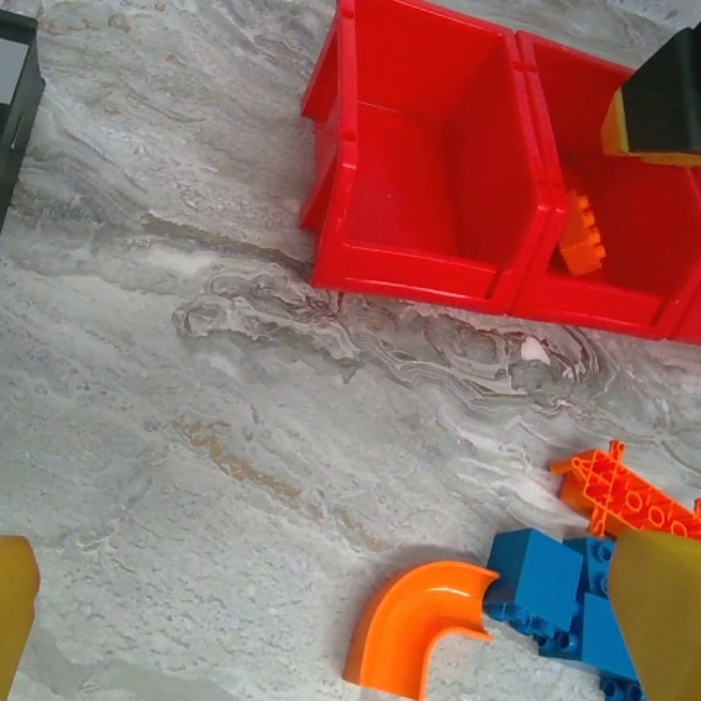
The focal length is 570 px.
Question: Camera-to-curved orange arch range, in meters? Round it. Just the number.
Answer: 0.28

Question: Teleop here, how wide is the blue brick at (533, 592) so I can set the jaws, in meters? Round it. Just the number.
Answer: 0.04

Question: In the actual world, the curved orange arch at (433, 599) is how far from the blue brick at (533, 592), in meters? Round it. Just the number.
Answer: 0.05

